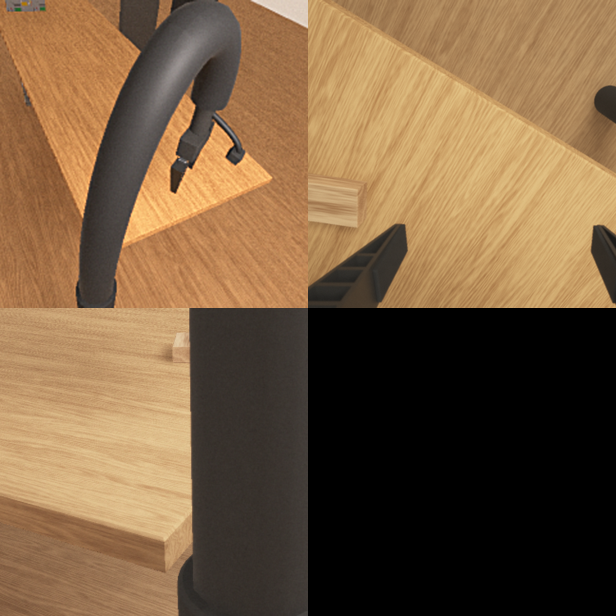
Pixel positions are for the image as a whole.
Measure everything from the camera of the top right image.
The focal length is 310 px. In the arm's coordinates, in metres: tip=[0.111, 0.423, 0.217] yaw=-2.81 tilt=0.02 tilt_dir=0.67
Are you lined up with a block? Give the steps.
Block: pixel (330, 199)
Spot straight below the gripper: (506, 154)
Gap right in the image ≈ -0.160 m
Gap up in the image ≈ -0.039 m
Image right, in the arm's axes = (cos(yaw), sin(yaw)) = (cos(-2.81), sin(-2.81)) = (-0.946, -0.326)
Image up, in the arm's axes = (-sin(yaw), cos(yaw)) = (0.326, -0.946)
Move = gap right * image right + gap up * image up = -0.160 * (-0.946, -0.326) + (-0.039) * (0.326, -0.946) = (0.139, 0.089) m
New position = tip + move = (0.111, 0.423) + (0.139, 0.089) = (0.250, 0.512) m
Length of the move = sqrt(0.139^2 + 0.089^2) = 0.165 m
Lined up (within 0.02 m)? 0.165 >= 0.02, so no
